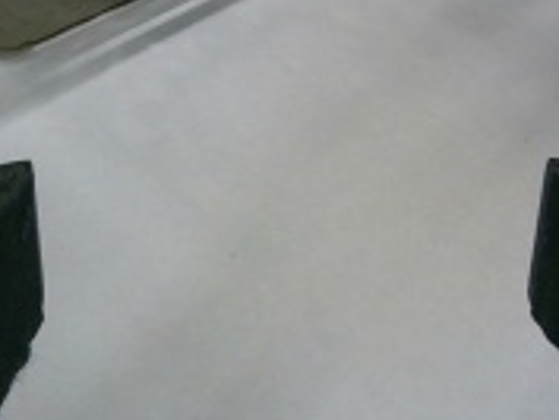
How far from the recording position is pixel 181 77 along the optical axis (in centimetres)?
24.9

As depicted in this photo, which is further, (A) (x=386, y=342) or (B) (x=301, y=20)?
(B) (x=301, y=20)

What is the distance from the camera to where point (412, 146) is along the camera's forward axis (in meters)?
0.259

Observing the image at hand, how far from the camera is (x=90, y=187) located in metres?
0.208

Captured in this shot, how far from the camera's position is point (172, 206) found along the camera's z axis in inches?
8.34

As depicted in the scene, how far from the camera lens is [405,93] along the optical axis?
0.278 m

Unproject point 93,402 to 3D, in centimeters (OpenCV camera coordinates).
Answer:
(-4.6, 4.7, 16.9)

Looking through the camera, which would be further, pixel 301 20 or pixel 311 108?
pixel 301 20

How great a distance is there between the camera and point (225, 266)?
204 millimetres

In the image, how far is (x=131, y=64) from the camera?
0.807ft

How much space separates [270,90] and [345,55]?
0.045m

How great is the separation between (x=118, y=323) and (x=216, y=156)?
0.231ft

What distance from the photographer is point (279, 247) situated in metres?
0.214

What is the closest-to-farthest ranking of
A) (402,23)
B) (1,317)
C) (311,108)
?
(1,317) < (311,108) < (402,23)

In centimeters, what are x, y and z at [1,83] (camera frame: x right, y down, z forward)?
(-9.4, -4.3, 22.3)

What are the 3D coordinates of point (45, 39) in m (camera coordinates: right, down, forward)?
(-0.085, -0.062, 0.239)

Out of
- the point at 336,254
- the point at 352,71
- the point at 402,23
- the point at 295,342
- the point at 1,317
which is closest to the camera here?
the point at 1,317

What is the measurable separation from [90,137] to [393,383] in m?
0.120

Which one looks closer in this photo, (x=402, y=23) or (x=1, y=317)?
(x=1, y=317)

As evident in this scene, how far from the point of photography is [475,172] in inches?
10.20

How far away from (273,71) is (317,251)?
8.4 cm

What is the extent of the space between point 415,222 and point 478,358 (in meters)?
0.049

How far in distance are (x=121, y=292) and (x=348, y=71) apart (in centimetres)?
13.8
